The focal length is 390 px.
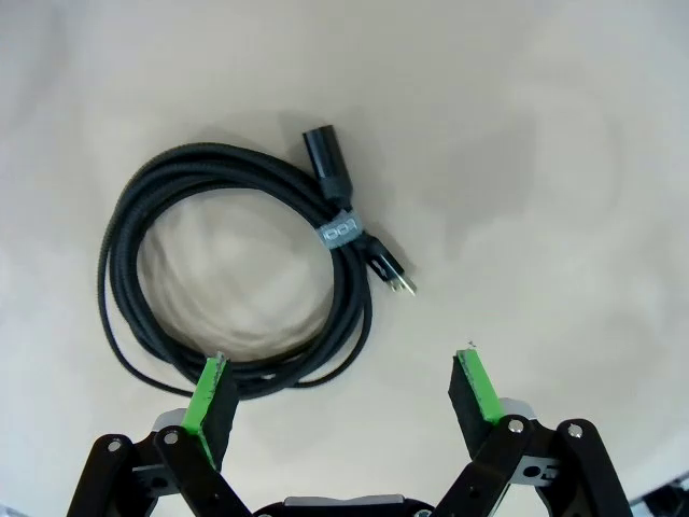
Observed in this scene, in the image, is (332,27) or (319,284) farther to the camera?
(319,284)

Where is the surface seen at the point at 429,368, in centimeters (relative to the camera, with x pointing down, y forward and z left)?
(6.0, 21.7, -4.9)

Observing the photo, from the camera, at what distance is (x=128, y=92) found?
15.2cm

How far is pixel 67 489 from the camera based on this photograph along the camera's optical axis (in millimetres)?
274

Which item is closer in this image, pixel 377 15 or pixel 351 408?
pixel 377 15

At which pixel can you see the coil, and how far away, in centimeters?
[230,285], 19.2 centimeters

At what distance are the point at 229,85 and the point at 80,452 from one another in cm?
30.6

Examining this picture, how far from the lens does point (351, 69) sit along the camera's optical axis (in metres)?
0.155

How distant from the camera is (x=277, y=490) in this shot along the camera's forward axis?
10.24 inches

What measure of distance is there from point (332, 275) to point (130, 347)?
0.423 feet

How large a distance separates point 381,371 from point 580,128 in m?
0.171

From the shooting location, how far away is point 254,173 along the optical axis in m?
0.156

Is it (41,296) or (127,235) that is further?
(41,296)

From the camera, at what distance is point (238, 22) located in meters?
0.144

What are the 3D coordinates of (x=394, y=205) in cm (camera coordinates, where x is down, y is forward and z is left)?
(-2.8, 17.9, -2.4)

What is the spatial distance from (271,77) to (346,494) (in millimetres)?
282

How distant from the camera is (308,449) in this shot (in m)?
0.241

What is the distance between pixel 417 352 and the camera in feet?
0.695
